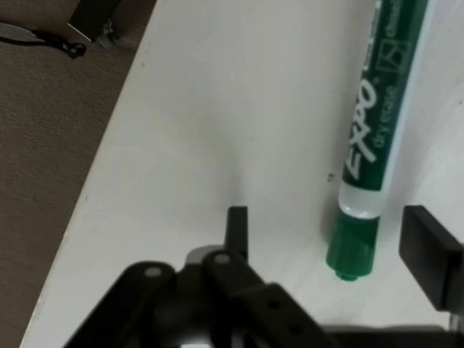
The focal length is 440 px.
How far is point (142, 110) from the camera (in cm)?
16.0
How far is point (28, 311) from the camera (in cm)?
148.7
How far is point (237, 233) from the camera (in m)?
0.142
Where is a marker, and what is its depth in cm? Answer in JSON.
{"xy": [382, 105], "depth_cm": 14.1}
